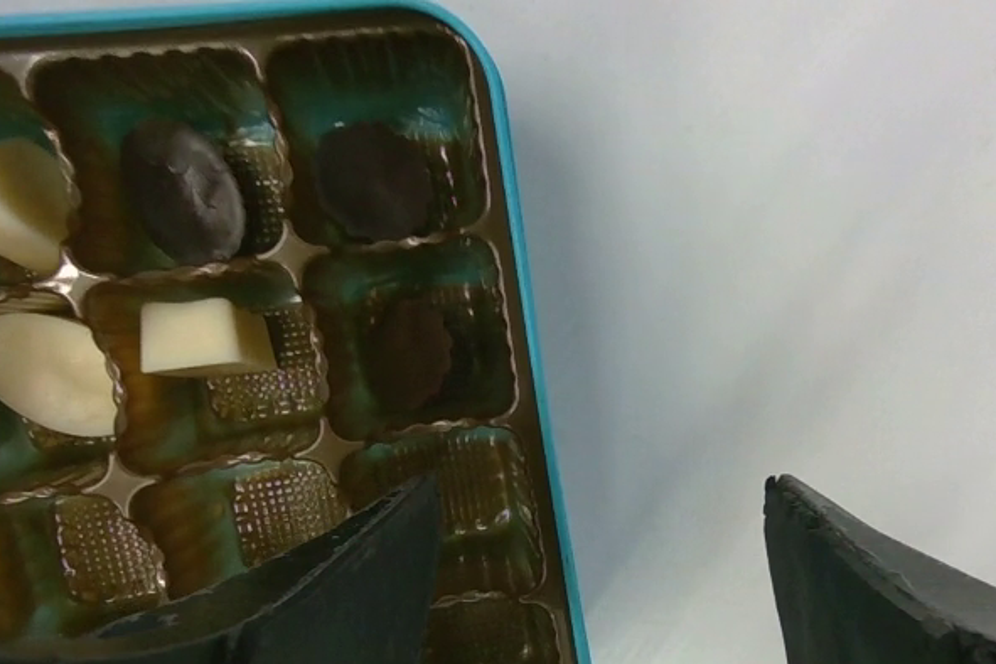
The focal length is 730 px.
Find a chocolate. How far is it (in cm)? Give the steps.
Position in the image: (182, 189)
Opposite edges: (138, 215), (228, 167)
Apparent span = sqrt((228 - 138)^2 + (215 - 167)^2) = 102 px
Actual span ≈ 2.2 cm
Distance = focal length * actual span / apparent span = 730 * 2.2 / 102 = 15.7 cm
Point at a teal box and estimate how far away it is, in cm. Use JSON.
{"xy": [262, 71], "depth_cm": 14.5}
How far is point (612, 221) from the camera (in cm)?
21.6
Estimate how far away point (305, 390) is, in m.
0.187
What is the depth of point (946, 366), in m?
0.244
